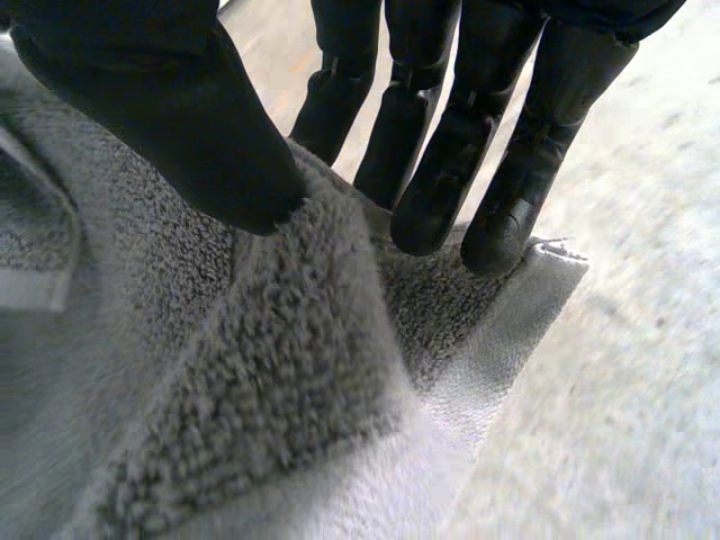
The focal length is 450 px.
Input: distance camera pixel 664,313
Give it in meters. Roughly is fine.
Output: Maybe 0.60 meters.
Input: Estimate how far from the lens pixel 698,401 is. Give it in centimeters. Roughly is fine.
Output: Estimated at 57 centimeters.
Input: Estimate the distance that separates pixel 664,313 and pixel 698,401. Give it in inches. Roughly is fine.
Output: Around 5 inches, point to point.
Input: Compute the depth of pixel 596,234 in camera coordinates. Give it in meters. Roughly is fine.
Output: Estimated at 0.64 meters.
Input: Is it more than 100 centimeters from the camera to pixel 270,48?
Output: no
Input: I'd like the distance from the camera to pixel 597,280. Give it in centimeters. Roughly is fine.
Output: 63 centimeters or so.
